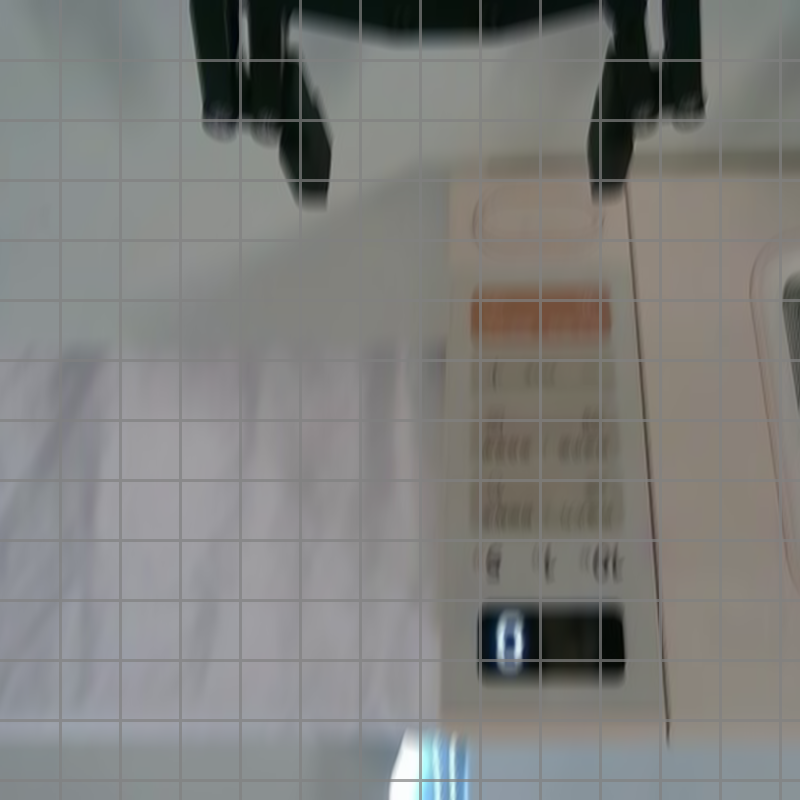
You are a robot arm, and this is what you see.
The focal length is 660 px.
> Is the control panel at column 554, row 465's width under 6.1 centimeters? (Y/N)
N
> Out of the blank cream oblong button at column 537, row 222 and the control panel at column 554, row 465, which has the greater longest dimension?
I think the control panel.
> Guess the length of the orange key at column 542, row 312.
Approximately 5.9 centimeters.
